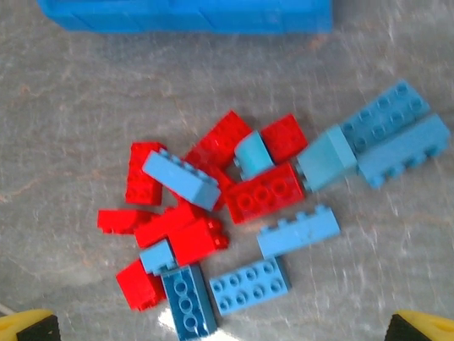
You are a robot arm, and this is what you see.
If the red lego at (276, 189) and the blue two-by-four lego at (194, 317) exchange spots in this image, where does the red lego at (276, 189) sit relative to the blue two-by-four lego at (194, 317), right or left?
Left.
To push the red lego at (276, 189) toward the blue two-by-four lego at (194, 317), which side of the red lego at (276, 189) does my hand go on, left or right, from the camera's view?
Right.
Once the picture is rotated 180 degrees, which would have the larger top-origin y pixel value, the light blue brick at (261, 281) or the red lego at (276, 189)?
The red lego.
